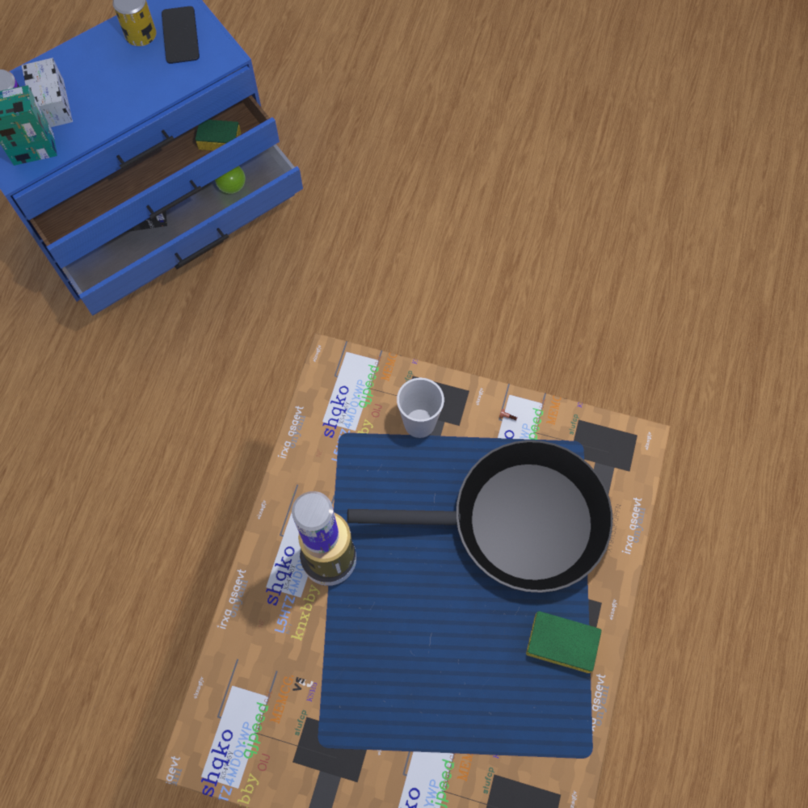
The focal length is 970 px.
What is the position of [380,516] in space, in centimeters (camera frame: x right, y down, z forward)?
(-3.5, 17.0, 146.6)

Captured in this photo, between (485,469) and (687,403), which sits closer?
(485,469)

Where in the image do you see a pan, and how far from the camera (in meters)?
(523, 515), 1.530 meters

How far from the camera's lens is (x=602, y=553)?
57.72 inches

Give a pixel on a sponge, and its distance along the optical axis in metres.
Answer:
[564,641], 1.434 metres

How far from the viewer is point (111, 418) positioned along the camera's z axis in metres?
2.45

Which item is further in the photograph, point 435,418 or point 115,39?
point 115,39

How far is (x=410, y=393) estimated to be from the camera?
1.54 m

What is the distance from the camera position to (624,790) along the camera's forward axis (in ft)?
6.98

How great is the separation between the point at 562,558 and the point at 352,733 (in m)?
0.41

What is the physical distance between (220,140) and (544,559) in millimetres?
1388

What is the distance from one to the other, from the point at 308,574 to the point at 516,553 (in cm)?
32.3

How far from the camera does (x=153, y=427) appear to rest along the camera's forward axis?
8.022 ft

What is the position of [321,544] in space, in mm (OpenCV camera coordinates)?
(-111, 190, 1315)

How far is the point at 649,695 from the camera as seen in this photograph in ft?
7.22

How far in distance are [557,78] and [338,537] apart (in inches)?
76.65

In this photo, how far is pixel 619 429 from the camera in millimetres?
1588

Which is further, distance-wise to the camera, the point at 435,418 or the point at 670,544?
the point at 670,544

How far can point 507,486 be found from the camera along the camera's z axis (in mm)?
1548
